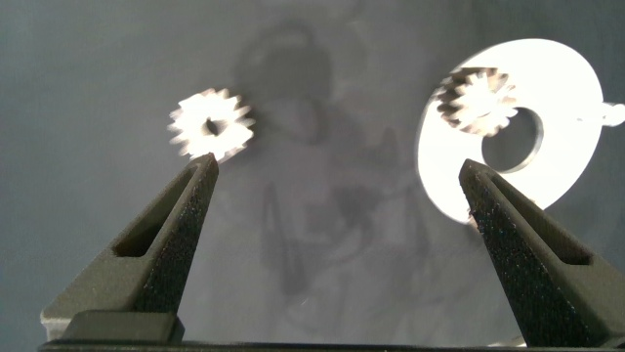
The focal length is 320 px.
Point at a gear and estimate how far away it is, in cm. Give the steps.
Pixel: (211, 123)
Opposite edges: (194, 94), (226, 158)
Size in the image = sqrt((226 - 194)^2 + (158 - 94)^2) = 72 px
Physical size ≈ 4.2 cm
Distance = focal length * physical size / size in the image = 320 * 4.2 / 72 = 18.7 cm
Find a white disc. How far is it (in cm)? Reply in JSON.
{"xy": [554, 78], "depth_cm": 22.3}
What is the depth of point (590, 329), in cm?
6.4
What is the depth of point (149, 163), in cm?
22.1
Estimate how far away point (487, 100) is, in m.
0.195
